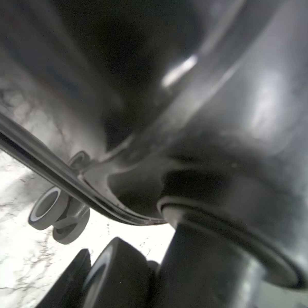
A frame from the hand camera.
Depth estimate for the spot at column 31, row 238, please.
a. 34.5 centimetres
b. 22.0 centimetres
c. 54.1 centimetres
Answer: b
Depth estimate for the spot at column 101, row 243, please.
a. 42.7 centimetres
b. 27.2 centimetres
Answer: b
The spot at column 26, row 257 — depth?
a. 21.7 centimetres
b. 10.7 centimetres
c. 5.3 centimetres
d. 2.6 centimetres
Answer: a
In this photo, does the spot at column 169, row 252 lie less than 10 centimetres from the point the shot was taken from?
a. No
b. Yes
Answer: b
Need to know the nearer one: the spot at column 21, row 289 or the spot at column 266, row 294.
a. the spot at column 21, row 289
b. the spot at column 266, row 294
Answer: b
